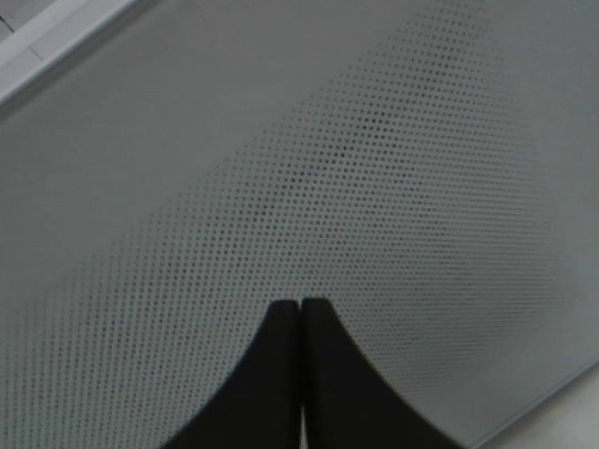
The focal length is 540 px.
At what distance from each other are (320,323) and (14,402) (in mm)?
112

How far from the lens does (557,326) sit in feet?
0.769

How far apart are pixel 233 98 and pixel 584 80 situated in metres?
0.120

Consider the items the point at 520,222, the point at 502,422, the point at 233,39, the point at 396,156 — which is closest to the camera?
the point at 233,39

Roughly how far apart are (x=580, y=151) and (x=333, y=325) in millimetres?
139

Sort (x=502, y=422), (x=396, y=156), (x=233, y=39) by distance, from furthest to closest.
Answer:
(x=502, y=422) > (x=396, y=156) > (x=233, y=39)

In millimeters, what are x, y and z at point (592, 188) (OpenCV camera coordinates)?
(110, -13, 205)

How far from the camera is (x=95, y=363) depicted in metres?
0.166

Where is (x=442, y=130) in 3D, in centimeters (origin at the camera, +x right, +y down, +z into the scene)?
(4.5, -3.0, 17.1)

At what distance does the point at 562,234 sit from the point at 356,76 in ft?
0.365

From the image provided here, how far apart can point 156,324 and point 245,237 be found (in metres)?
0.039

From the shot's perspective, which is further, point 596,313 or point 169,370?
point 596,313

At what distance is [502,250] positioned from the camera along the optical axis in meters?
0.201

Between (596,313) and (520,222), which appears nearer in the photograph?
(520,222)

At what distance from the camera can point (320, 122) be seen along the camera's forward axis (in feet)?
0.515

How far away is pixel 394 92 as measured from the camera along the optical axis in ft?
0.527

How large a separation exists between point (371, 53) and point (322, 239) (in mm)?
58

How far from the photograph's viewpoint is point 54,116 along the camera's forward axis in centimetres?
13.5

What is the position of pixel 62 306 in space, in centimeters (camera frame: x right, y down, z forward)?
(-6.8, 2.3, 15.6)

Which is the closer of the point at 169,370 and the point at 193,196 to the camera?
the point at 193,196

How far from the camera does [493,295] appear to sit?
210 millimetres

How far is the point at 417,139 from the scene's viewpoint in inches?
6.65

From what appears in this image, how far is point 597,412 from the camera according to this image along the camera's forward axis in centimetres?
25.0
